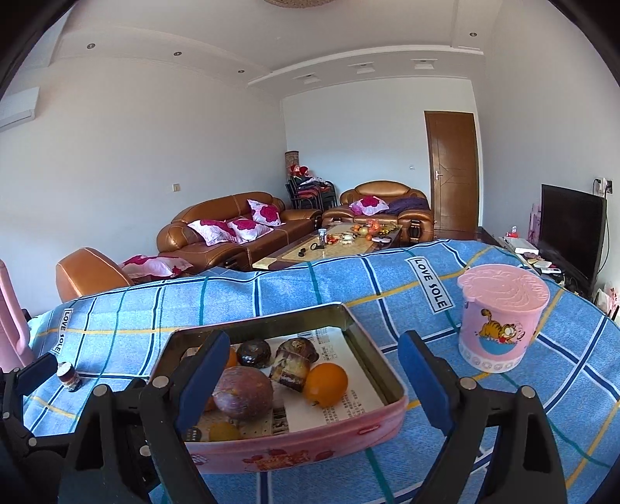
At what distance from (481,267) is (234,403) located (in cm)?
27.5

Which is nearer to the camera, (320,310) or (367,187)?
(320,310)

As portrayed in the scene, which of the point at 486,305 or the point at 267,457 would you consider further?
the point at 486,305

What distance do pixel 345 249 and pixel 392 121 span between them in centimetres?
311.7

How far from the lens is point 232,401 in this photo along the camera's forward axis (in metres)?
0.148

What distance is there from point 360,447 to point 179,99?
3318 mm

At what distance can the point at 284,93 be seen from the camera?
3.624 m

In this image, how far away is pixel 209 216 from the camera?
2430 millimetres

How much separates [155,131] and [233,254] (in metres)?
1.739

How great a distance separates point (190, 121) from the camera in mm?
2259

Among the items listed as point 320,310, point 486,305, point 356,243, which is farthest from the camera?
point 356,243

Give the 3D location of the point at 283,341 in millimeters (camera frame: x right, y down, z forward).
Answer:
(-33, 85, 259)

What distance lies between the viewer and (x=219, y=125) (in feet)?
8.818

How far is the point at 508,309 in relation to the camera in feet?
0.474

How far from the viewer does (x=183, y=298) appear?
0.972 ft

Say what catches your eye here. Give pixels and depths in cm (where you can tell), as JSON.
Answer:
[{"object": "pink tin tray", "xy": [295, 446], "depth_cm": 11.6}, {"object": "small jar", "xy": [69, 376]}, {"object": "pink lidded cup", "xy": [502, 314], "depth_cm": 14.9}, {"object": "big purple fruit", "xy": [242, 394], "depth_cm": 15.1}]

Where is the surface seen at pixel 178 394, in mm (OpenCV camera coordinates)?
(-46, 44, 64)

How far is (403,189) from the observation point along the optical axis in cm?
333.3
